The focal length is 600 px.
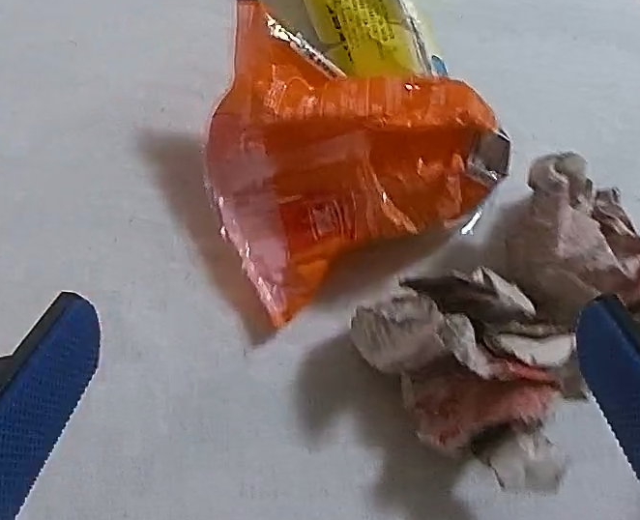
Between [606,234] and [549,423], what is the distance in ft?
0.286

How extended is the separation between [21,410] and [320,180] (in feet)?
0.481

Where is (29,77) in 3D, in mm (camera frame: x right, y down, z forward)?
(-127, -73, 226)

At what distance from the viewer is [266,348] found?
22.3 centimetres

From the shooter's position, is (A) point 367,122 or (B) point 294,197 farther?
(B) point 294,197

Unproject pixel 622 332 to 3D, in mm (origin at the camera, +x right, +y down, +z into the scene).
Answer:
(53, 15, 97)

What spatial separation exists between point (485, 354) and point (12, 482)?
0.520 ft

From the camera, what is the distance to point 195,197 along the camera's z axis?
23.3cm

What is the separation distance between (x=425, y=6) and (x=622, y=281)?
0.605 ft

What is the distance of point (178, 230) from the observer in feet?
0.746

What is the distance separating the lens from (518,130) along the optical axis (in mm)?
290

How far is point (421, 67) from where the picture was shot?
22.5 cm

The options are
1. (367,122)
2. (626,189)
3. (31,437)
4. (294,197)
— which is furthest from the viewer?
(626,189)

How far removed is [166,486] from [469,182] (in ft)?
0.502

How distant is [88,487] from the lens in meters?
0.189

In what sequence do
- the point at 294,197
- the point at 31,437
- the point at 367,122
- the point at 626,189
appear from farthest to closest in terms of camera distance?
the point at 626,189, the point at 294,197, the point at 367,122, the point at 31,437

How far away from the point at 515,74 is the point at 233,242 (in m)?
0.186

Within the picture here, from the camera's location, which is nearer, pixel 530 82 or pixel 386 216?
pixel 386 216

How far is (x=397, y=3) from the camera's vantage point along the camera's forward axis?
0.232 meters

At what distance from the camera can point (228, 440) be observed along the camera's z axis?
208 millimetres

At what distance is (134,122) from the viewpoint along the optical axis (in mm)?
235

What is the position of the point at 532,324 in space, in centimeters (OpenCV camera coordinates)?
(7.7, 2.6, 20.8)
